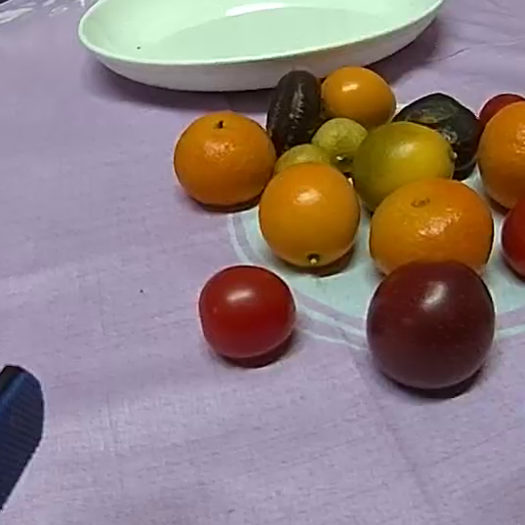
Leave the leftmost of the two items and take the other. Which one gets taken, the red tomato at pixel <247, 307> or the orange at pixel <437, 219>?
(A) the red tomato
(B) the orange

B

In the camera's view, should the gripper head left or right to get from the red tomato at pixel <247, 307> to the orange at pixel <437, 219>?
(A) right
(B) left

A

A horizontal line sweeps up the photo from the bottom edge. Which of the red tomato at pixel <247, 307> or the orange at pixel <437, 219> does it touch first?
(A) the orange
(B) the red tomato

B

